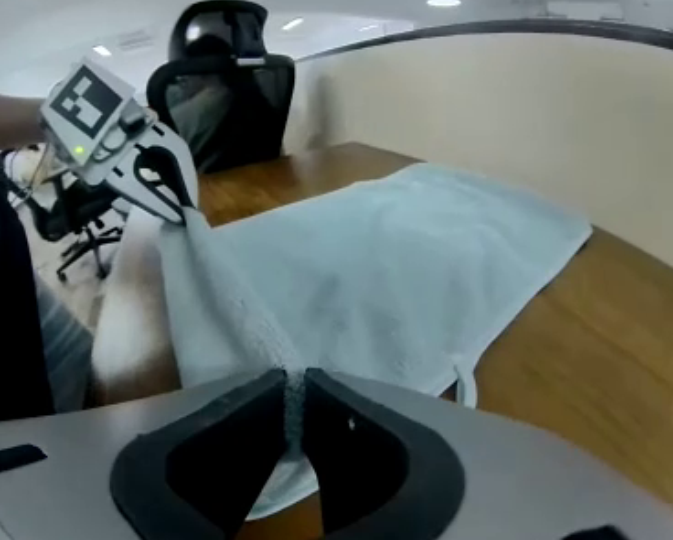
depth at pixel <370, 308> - 0.217 m.
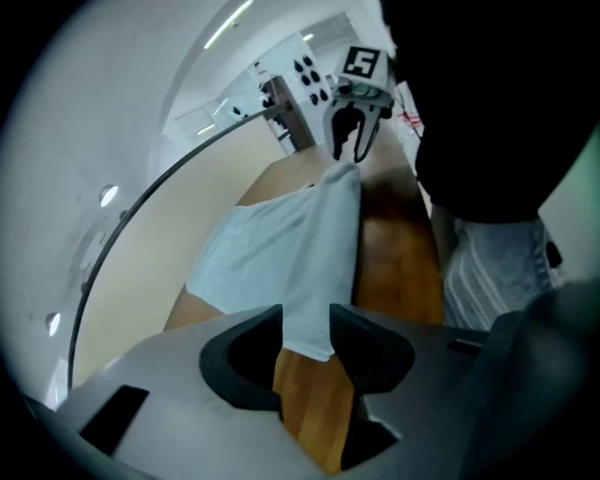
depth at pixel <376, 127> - 0.180 m.
